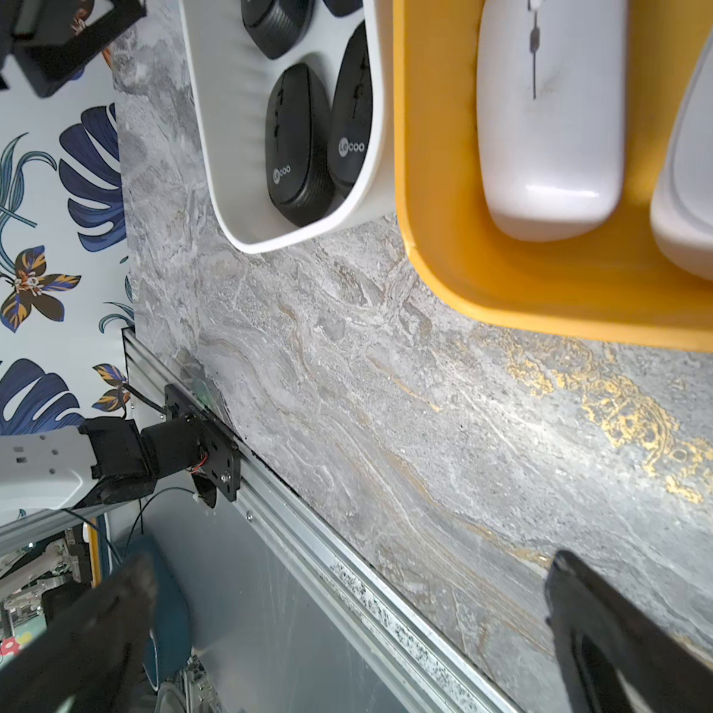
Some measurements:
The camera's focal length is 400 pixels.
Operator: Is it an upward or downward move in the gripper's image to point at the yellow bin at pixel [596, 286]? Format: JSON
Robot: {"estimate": "up"}
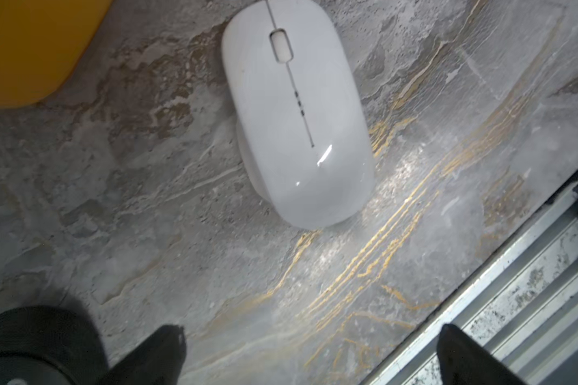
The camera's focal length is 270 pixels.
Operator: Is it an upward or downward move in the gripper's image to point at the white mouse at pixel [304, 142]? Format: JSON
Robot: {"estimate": "up"}
